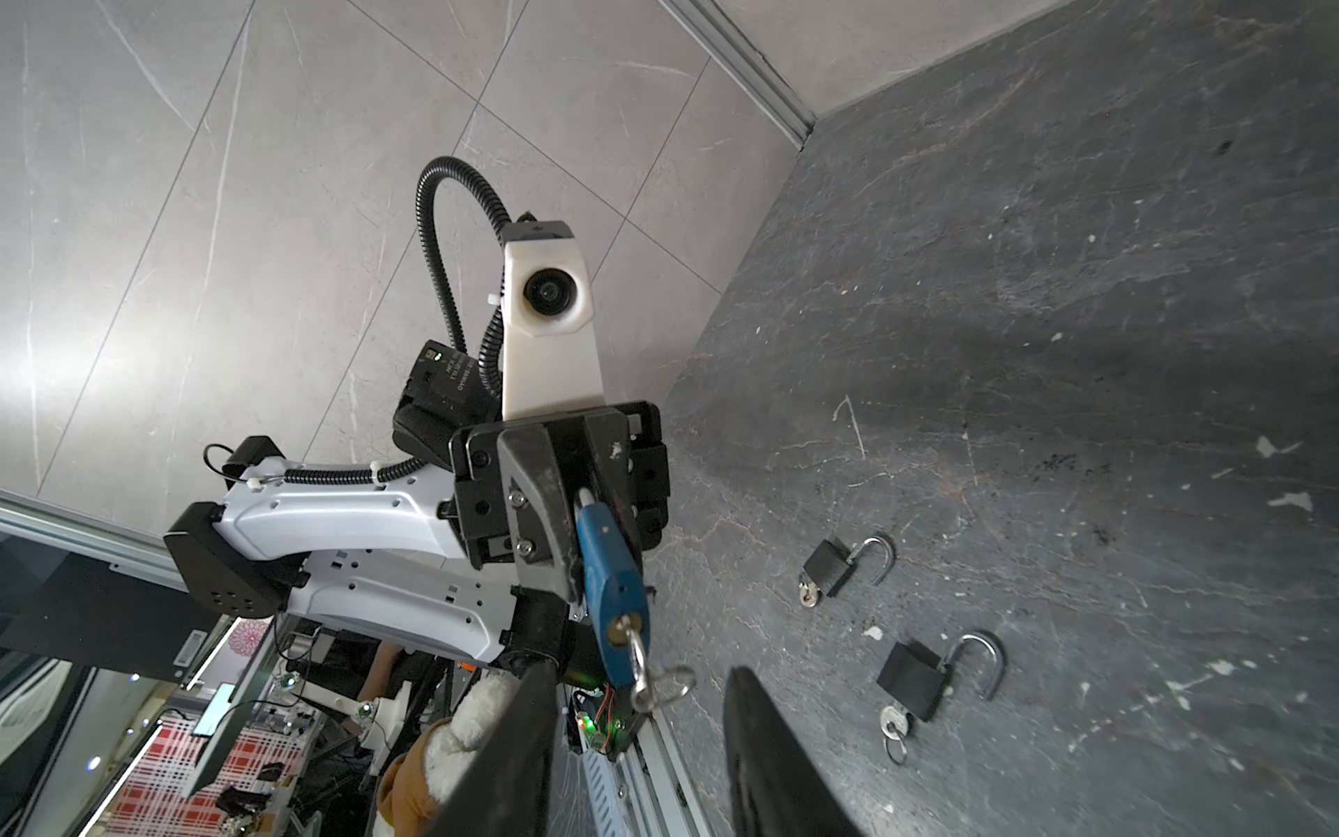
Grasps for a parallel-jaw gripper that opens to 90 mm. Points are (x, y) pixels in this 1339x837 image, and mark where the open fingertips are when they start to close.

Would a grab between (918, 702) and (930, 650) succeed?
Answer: No

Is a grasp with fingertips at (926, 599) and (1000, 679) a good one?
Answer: No

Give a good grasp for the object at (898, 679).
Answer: [[909, 752], [937, 605]]

